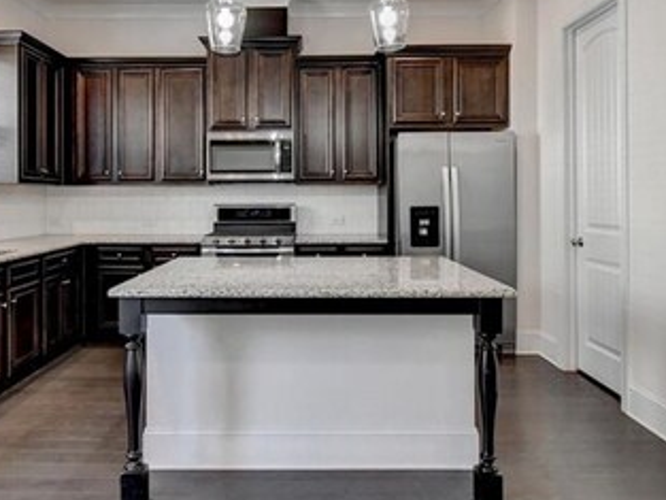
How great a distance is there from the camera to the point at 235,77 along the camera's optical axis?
5112 millimetres

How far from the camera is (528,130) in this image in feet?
16.5

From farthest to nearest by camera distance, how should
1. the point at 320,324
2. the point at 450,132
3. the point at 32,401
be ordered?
the point at 450,132
the point at 32,401
the point at 320,324

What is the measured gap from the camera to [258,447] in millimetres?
2939

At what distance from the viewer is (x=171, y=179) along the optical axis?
210 inches

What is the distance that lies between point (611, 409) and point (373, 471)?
65.8 inches

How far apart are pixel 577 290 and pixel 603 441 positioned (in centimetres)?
136

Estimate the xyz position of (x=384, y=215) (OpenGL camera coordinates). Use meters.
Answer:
(0.42, 0.31, -5.48)

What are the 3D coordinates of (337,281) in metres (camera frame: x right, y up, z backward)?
(0.01, -0.12, -2.60)

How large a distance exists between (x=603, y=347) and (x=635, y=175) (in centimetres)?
121

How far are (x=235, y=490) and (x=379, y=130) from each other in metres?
3.35

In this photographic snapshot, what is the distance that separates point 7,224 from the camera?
4.76 m

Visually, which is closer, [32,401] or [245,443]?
[245,443]

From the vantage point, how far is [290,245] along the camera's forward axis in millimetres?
5081

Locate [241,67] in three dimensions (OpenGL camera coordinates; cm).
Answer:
(-79, 156, -511)

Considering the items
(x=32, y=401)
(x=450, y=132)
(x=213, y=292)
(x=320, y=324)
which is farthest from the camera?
(x=450, y=132)

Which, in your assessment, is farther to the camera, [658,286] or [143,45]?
[143,45]

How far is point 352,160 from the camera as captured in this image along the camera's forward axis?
17.5 feet

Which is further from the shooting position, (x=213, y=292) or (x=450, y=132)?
(x=450, y=132)

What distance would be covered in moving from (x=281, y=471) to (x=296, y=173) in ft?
9.44

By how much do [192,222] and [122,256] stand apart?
2.80ft

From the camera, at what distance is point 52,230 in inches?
221

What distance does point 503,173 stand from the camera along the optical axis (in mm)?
4951
